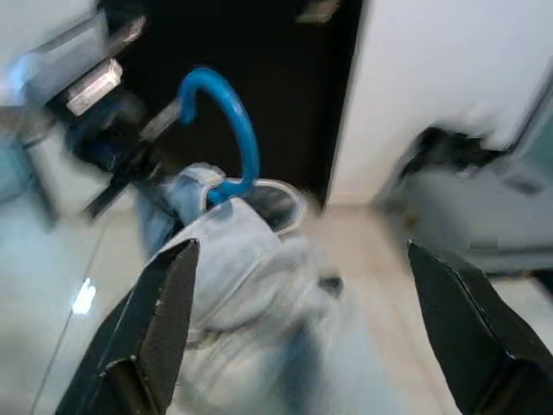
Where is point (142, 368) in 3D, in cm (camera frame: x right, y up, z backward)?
(-2.5, -3.1, -6.6)

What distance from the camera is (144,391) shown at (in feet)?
0.22

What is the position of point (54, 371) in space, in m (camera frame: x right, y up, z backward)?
(-0.635, -0.484, -0.997)

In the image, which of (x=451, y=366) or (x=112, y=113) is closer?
(x=451, y=366)

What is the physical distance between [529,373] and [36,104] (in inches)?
11.17

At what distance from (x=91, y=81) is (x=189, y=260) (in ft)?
0.66

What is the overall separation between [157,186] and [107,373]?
0.783ft

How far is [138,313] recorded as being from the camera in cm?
7.4

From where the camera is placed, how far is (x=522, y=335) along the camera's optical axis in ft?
0.22

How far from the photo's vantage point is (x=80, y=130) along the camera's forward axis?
0.833 ft

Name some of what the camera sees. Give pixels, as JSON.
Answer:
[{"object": "blue hook", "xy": [245, 138]}]

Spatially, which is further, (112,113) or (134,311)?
(112,113)

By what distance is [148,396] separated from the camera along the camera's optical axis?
2.68 inches

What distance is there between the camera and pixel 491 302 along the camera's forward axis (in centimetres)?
7.6

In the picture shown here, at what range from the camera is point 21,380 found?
985 millimetres

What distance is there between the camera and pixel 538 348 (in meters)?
0.07

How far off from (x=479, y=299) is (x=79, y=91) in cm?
25.9
